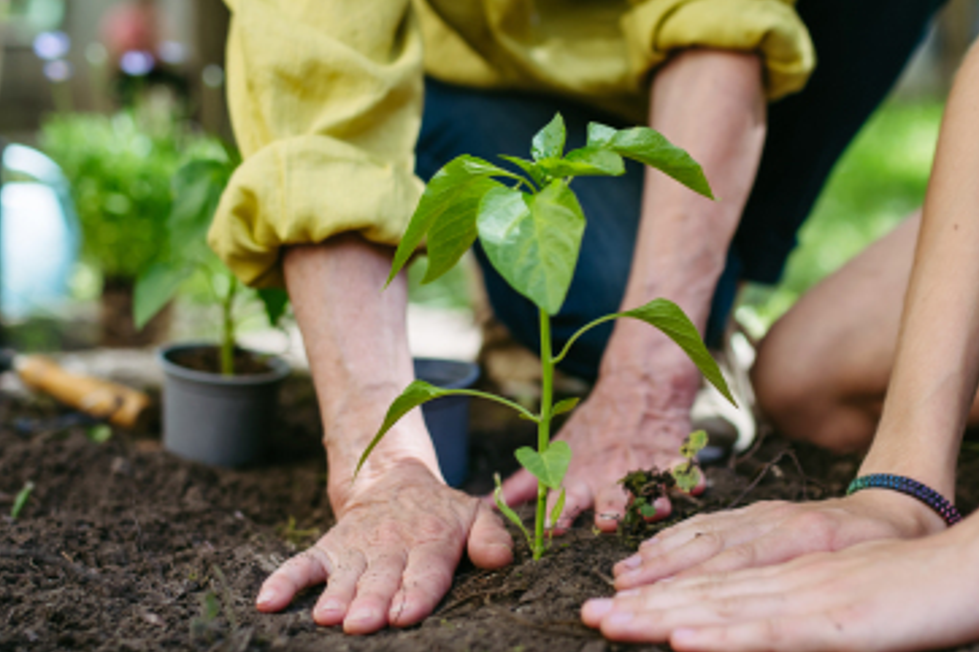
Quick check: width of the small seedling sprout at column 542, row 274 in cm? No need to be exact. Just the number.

16

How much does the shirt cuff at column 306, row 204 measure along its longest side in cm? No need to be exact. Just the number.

13

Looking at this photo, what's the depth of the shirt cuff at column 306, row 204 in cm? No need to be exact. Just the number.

92

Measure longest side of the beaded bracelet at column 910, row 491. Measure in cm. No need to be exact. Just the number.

6

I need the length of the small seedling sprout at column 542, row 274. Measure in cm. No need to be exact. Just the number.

23

